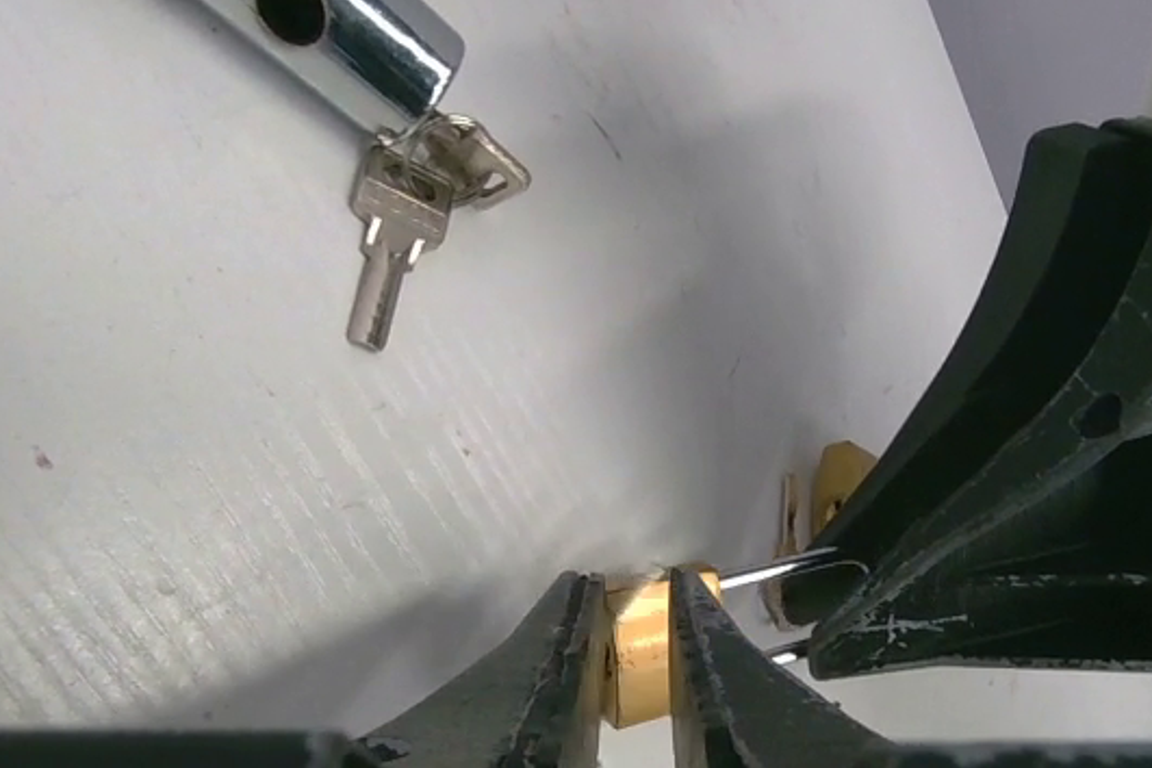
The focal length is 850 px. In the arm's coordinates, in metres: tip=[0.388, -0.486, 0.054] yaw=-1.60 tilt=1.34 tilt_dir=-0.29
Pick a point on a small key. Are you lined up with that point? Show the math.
Small key: at (404, 200)
Going straight down, the gripper lands at: (528, 610)
Offset right in the picture ≈ -0.040 m
Offset up in the picture ≈ 0.071 m
Picture right, in the arm's axes = (cos(yaw), sin(yaw)) = (cos(-1.60), sin(-1.60)) = (-0.029, -1.000)
Picture up, in the arm's axes = (-sin(yaw), cos(yaw)) = (1.000, -0.029)
Move = offset right * picture right + offset up * picture up = -0.040 * (-0.029, -1.000) + 0.071 * (1.000, -0.029) = (0.072, 0.038) m
Goal = tip + move = (0.388, -0.486) + (0.072, 0.038) = (0.460, -0.448) m
Length of the move = sqrt(0.072^2 + 0.038^2) = 0.081 m
Lined up (within 0.02 m)? 0.081 >= 0.02, so no
